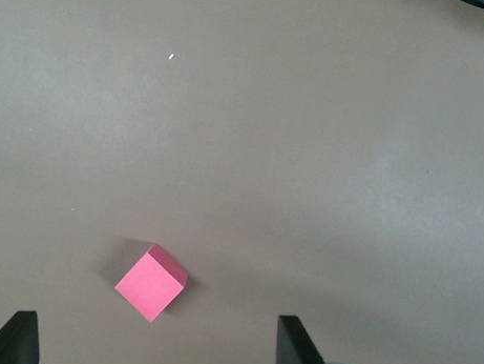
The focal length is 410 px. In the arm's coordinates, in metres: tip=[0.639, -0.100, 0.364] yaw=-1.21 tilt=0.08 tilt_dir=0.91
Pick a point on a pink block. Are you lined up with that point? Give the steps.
Pink block: pixel (155, 278)
Spot straight below the gripper: (188, 223)
Offset right in the picture ≈ -0.037 m
Offset up in the picture ≈ -0.056 m
Picture right, in the arm's axes = (cos(yaw), sin(yaw)) = (cos(-1.21), sin(-1.21)) = (0.353, -0.936)
Picture up, in the arm's axes = (-sin(yaw), cos(yaw)) = (0.936, 0.353)
Move = offset right * picture right + offset up * picture up = -0.037 * (0.353, -0.936) + (-0.056) * (0.936, 0.353) = (-0.065, 0.015) m
Target = tip + move = (0.639, -0.100) + (-0.065, 0.015) = (0.574, -0.085) m
Length of the move = sqrt((-0.065)^2 + 0.015^2) = 0.067 m
Lined up (within 0.02 m)? 0.067 >= 0.02, so no
